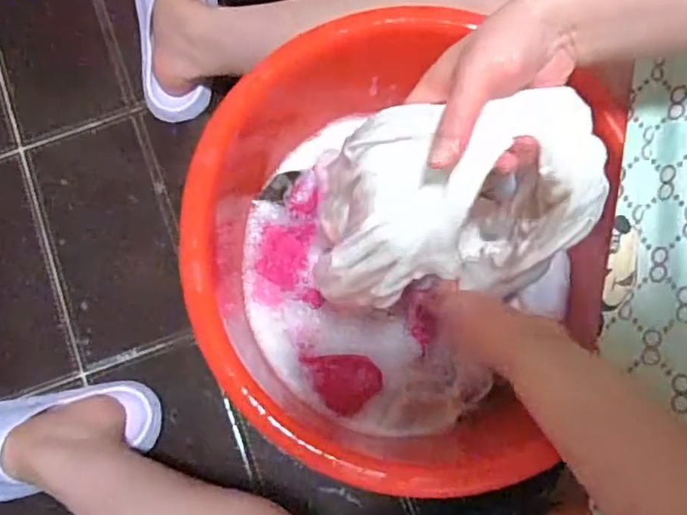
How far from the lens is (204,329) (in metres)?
0.420

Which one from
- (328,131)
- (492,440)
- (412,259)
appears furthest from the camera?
(328,131)

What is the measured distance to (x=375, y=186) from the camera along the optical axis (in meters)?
0.363

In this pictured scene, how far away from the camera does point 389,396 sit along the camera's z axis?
541mm

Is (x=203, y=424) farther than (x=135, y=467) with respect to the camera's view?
Yes

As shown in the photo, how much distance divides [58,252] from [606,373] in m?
0.615

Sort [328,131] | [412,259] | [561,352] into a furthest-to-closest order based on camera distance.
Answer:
1. [328,131]
2. [561,352]
3. [412,259]

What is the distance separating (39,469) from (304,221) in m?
0.348

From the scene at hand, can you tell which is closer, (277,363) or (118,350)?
(277,363)

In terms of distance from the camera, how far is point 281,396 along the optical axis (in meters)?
0.527

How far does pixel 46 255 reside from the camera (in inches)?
28.58

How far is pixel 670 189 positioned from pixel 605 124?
0.065 m

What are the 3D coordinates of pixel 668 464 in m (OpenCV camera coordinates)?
(0.179, 0.114, 0.343)

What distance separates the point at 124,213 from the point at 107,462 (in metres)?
0.314

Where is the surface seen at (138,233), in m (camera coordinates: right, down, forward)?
(-0.255, -0.030, 0.737)

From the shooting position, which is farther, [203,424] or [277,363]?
[203,424]

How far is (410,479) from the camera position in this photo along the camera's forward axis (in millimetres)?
399

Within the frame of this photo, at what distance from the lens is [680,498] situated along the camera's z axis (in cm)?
32.7

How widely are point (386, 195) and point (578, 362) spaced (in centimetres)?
16.8

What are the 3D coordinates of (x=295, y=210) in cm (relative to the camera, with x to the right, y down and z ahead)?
(-4.7, -4.4, 57.0)

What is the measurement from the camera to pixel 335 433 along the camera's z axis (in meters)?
0.524

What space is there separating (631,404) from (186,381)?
19.27 inches

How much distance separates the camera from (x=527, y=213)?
415 mm
